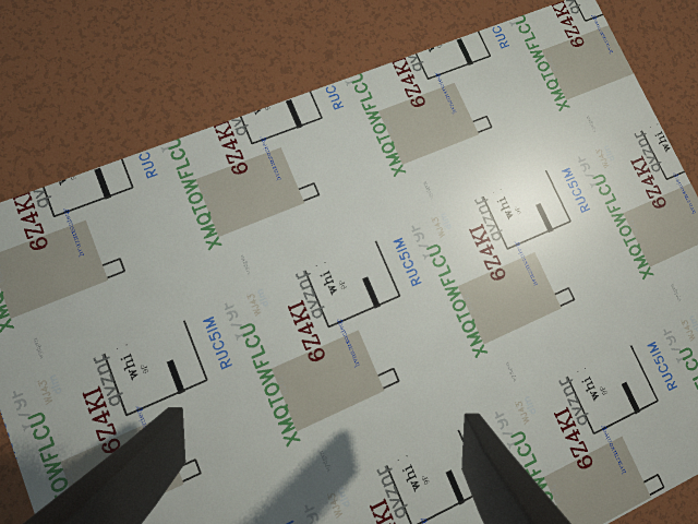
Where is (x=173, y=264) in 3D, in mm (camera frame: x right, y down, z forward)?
(-69, 1, 156)

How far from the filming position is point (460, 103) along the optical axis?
0.17 meters

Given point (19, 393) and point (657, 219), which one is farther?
point (657, 219)

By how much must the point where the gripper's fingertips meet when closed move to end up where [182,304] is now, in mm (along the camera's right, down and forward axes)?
(-58, -33, 45)

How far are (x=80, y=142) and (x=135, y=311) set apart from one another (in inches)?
2.87

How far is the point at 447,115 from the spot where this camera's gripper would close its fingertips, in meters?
0.14

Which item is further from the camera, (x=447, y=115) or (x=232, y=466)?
(x=447, y=115)

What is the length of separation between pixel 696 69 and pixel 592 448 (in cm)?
18.0

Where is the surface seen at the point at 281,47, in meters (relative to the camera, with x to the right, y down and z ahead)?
(-0.029, -0.093, 0.171)

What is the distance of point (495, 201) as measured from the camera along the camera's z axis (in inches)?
6.68

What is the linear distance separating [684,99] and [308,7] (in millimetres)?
178

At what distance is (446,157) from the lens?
0.17 meters

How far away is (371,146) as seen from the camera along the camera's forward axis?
0.552ft

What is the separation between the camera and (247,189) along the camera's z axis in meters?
0.16

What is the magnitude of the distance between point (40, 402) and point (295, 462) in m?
0.10

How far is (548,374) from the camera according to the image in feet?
0.53

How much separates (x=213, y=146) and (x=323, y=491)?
0.470 feet

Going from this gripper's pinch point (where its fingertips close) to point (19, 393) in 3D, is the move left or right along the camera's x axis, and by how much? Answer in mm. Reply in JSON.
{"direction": "left", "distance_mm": 115}

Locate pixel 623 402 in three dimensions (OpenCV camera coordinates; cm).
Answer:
(11.3, 5.8, 16.3)

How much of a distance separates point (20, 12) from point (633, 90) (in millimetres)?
270

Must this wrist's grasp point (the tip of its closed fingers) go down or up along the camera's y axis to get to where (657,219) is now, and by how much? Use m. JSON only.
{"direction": "up", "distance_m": 0.068}

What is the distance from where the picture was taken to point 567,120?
17.7 centimetres

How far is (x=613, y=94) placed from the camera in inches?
7.10

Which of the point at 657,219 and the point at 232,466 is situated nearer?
the point at 232,466

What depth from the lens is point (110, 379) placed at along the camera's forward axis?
0.489 ft
